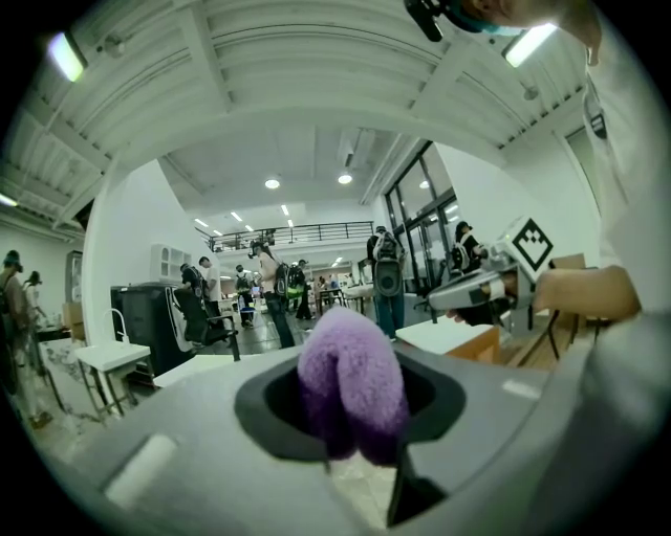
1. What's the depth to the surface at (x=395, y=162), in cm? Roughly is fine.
453
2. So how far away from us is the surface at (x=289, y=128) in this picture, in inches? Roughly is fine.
150
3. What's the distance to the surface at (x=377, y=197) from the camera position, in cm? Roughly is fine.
652
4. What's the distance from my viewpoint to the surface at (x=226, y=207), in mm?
6337
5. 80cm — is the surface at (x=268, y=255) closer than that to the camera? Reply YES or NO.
NO
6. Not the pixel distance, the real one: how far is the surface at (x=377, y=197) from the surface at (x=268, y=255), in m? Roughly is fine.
6.03
